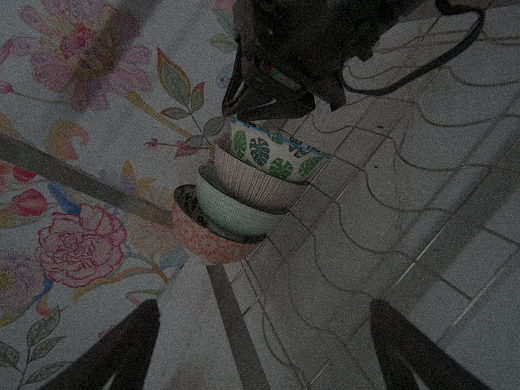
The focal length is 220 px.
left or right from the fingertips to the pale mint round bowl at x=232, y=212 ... left
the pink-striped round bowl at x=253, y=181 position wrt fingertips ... left by 0.8cm / up by 0.0cm / forward by 12.8cm
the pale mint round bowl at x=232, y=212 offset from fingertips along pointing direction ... 11.9cm
